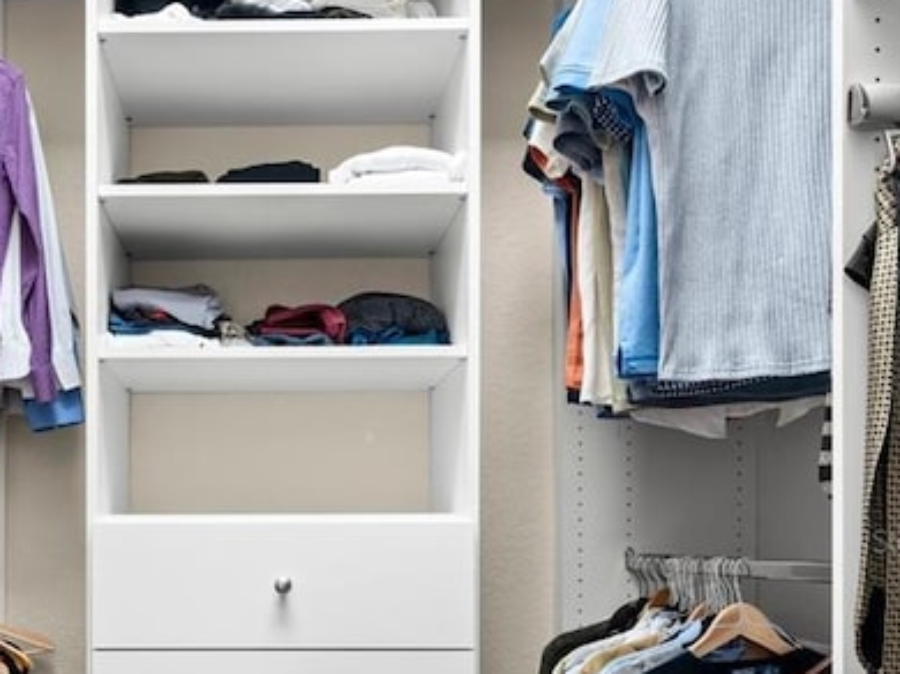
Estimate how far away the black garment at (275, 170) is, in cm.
243.6
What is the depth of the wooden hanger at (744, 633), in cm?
205.1
